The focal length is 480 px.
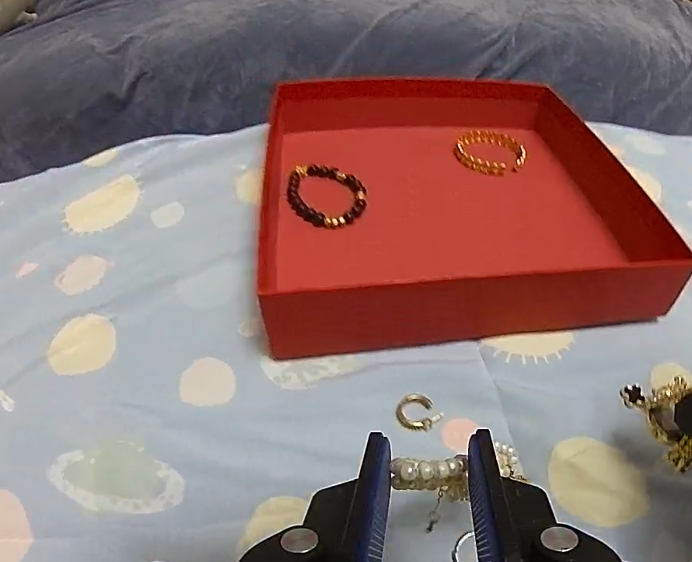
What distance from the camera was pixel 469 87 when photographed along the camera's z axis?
0.386 metres

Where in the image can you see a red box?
[461, 304]

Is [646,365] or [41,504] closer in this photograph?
[41,504]

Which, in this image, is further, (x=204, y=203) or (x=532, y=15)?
(x=532, y=15)

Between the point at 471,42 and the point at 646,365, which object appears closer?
the point at 646,365

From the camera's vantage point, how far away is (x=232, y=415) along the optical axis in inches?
8.62

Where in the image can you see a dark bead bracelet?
(328, 196)

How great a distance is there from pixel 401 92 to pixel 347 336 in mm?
246

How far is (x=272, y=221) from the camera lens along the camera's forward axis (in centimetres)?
28.6

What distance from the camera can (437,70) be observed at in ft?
2.604

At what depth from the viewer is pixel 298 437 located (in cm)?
21.1

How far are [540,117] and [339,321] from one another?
302mm

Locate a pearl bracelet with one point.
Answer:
[431,472]

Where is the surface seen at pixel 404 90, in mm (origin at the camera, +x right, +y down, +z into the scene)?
(44, -162, 386)

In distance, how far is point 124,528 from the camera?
17.6 centimetres

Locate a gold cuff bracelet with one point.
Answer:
(489, 152)

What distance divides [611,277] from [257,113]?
702mm

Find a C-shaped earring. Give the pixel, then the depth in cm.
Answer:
(412, 411), 22.0 cm

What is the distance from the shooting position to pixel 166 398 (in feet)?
0.738

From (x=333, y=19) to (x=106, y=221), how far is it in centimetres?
60.1

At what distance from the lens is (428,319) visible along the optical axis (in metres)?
0.230

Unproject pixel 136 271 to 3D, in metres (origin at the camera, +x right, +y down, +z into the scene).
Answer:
(-0.135, -0.008, 0.288)
